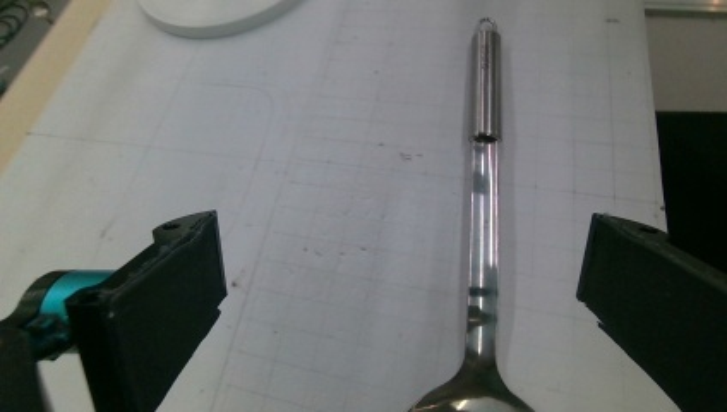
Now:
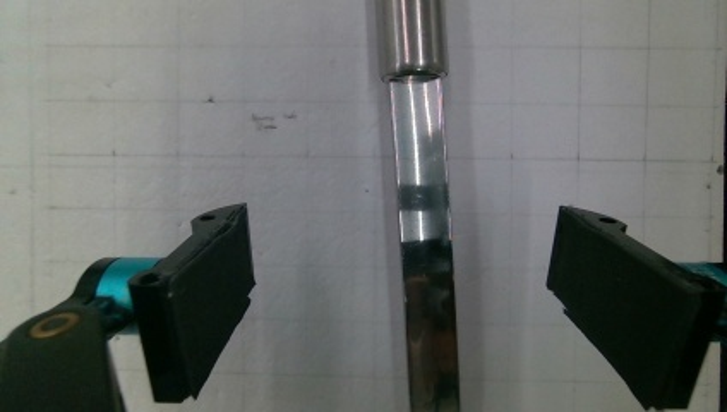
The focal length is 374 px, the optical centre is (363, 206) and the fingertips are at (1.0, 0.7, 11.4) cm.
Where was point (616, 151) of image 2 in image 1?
[596, 190]
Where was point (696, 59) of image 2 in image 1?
[639, 130]
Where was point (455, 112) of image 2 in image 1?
[505, 163]
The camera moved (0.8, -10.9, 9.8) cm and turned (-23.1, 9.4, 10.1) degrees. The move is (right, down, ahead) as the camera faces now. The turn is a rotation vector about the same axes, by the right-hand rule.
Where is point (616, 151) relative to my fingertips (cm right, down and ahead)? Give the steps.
Match in image 1: (596, 190)
Lens distortion: small
With the camera's turn undone = (596, 190) rotated by (23.1, -9.4, -10.1) degrees = (520, -3)
Shift in y = -3 - 151 = -154 px
Pixels from centre = -3 - 206 = -209 px
Depth = (focal length · move down - pixels from centre · move ahead) / shift = (374 · (-10.9) - (-209) · 9.8) / (-154) = (-4076.6 - (-2048.2)) / (-154) = -2028.4 / (-154) = 13.2 cm
Right of the camera = (x - centre x) · depth / focal length = (616 - 363) · 13.2 / 374 = 8.9 cm
Down from the camera = (y - centre y) · depth / focal length = (151 - 206) · 13.2 / 374 = -1.9 cm
Offset = (right, down, depth) - fingertips = (8.9, -1.9, 13.2) - (1.0, 0.7, 11.4) = (7.9, -2.6, 1.8) cm
Is that point where the fingertips would close? no
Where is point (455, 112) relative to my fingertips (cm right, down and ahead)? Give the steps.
Match in image 1: (505, 163)
Lens distortion: small
With the camera's turn undone = (505, 163) rotated by (23.1, -9.4, -10.1) degrees = (429, -23)
Shift in y = -23 - 112 = -135 px
Pixels from centre = -23 - 206 = -229 px
Depth = (focal length · move down - pixels from centre · move ahead) / shift = (374 · (-10.9) - (-229) · 9.8) / (-135) = (-4076.6 - (-2244.2)) / (-135) = -1832.4 / (-135) = 13.6 cm
Right of the camera = (x - centre x) · depth / focal length = (455 - 363) · 13.6 / 374 = 3.3 cm
Down from the camera = (y - centre y) · depth / focal length = (112 - 206) · 13.6 / 374 = -3.4 cm
Offset = (right, down, depth) - fingertips = (3.3, -3.4, 13.6) - (1.0, 0.7, 11.4) = (2.3, -4.1, 2.2) cm
Is that point where the fingertips would close? no
